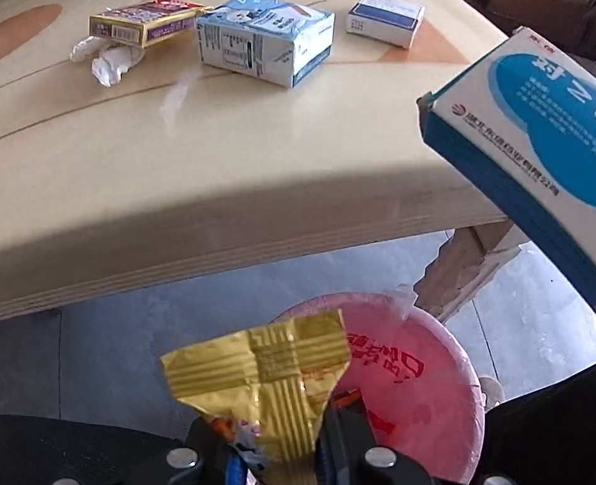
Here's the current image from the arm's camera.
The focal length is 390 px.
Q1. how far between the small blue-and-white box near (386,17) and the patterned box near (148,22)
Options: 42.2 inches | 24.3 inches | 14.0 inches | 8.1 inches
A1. 8.1 inches

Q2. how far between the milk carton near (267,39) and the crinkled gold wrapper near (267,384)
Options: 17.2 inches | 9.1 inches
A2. 9.1 inches

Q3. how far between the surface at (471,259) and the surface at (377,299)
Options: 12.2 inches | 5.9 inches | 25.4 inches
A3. 5.9 inches

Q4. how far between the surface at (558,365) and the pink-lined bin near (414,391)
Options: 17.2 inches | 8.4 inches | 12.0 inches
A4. 17.2 inches

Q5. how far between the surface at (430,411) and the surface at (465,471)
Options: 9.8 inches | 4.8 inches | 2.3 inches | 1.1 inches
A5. 4.8 inches

